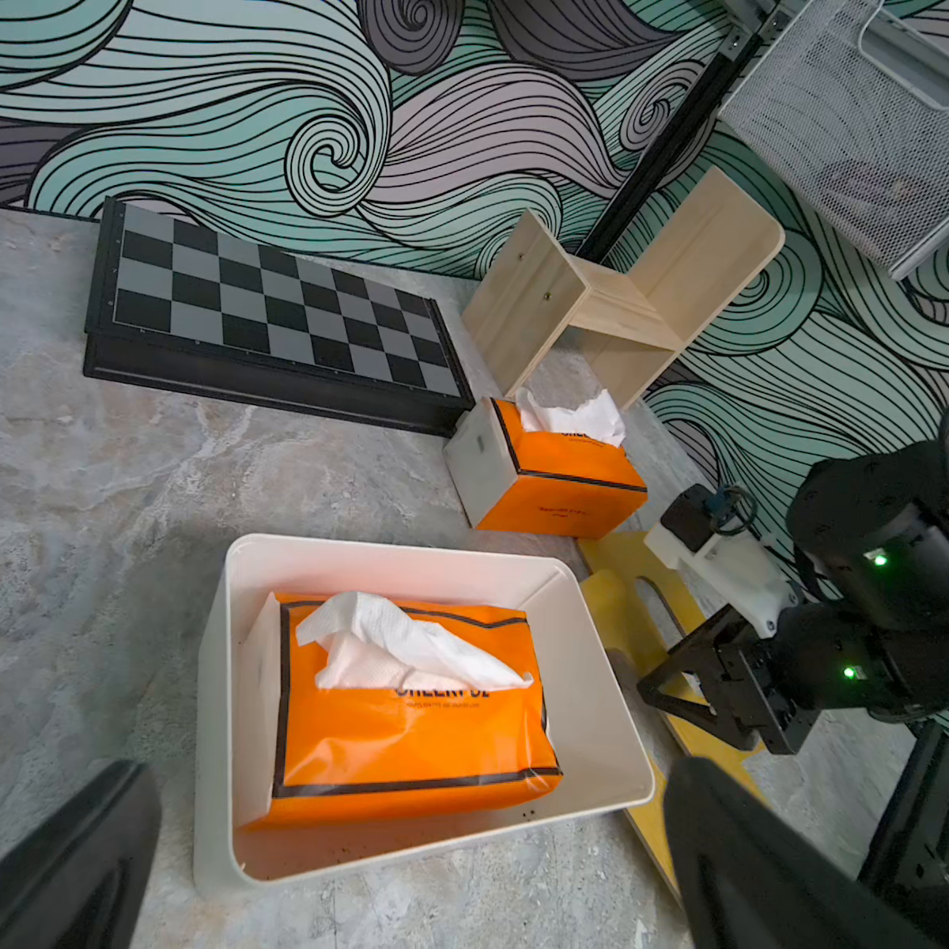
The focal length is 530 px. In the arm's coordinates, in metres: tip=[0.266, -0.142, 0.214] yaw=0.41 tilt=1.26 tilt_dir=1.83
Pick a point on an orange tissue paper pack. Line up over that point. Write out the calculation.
Orange tissue paper pack: at (401, 740)
Going straight down, the gripper lands at: (246, 901)
Offset right in the picture ~ 0.061 m
Offset up in the picture ~ 0.061 m
Picture right, in the arm's axes = (cos(yaw), sin(yaw)) = (cos(0.41), sin(0.41)) = (0.917, 0.399)
Picture up, in the arm's axes = (-sin(yaw), cos(yaw)) = (-0.399, 0.917)
Move = offset right * picture right + offset up * picture up = 0.061 * (0.917, 0.399) + 0.061 * (-0.399, 0.917) = (0.032, 0.080) m
New position = tip + move = (0.266, -0.142) + (0.032, 0.080) = (0.298, -0.062) m
Length of the move = sqrt(0.032**2 + 0.080**2) = 0.086 m
Lined up before the move (within 0.02 m)? 0.086 >= 0.02, so no
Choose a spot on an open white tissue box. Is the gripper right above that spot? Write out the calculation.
Open white tissue box: at (598, 657)
Going straight down, the gripper lands at: (246, 901)
Offset right in the picture ~ 0.188 m
Offset up in the picture ~ 0.121 m
Picture right, in the arm's axes = (cos(yaw), sin(yaw)) = (cos(0.41), sin(0.41)) = (0.917, 0.399)
Picture up, in the arm's axes = (-sin(yaw), cos(yaw)) = (-0.399, 0.917)
Move = offset right * picture right + offset up * picture up = 0.188 * (0.917, 0.399) + 0.121 * (-0.399, 0.917) = (0.124, 0.186) m
New position = tip + move = (0.266, -0.142) + (0.124, 0.186) = (0.390, 0.044) m
Length of the move = sqrt(0.124**2 + 0.186**2) = 0.224 m
Lined up (within 0.02 m)? 0.224 >= 0.02, so no
